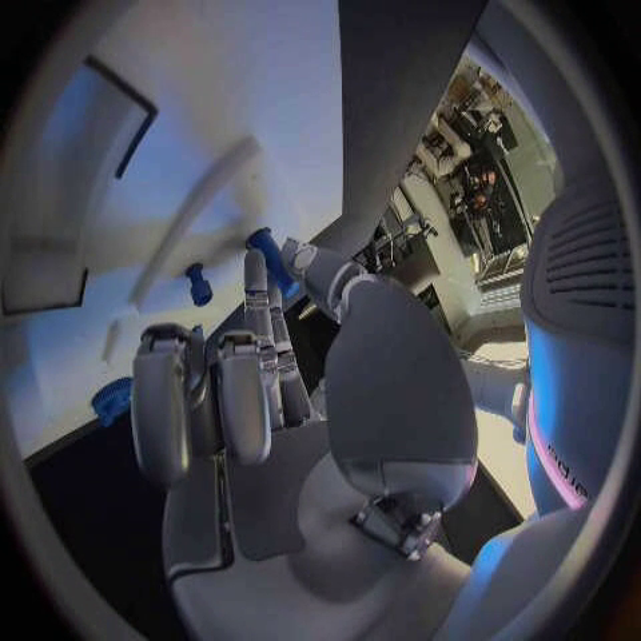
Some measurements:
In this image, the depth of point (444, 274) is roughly 100.3in.
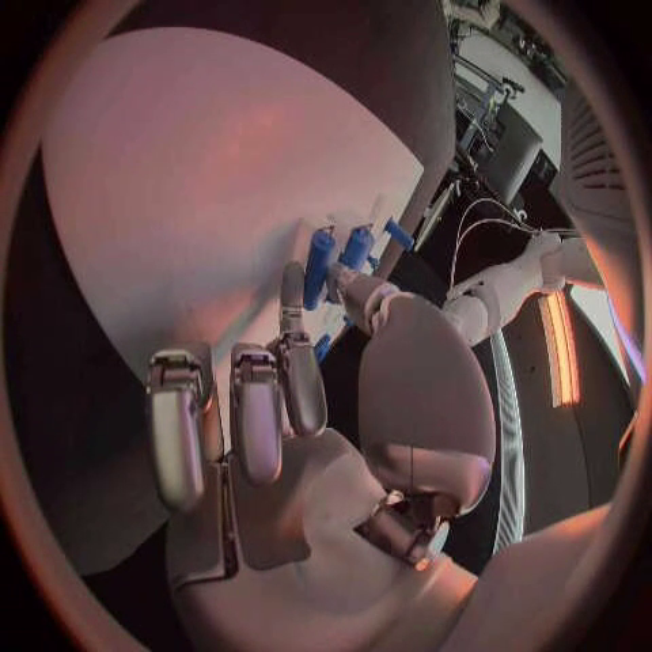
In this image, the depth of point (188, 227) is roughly 2.2in.
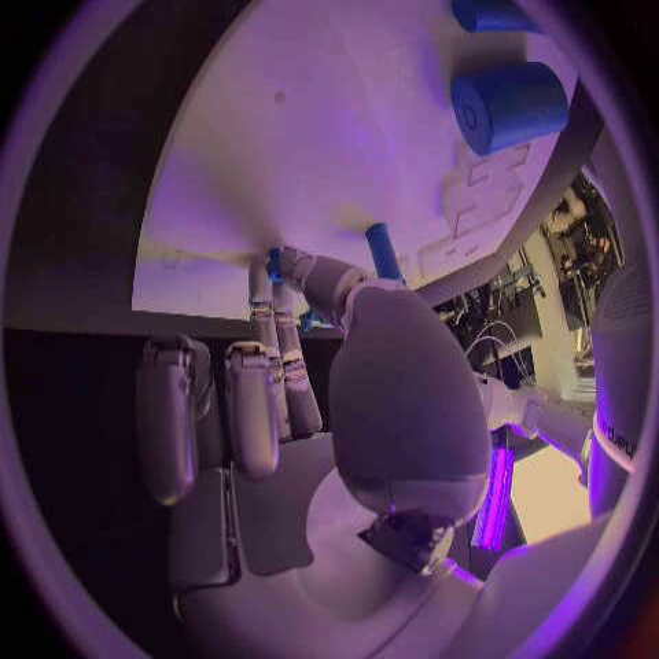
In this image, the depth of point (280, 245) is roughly 5.0in.
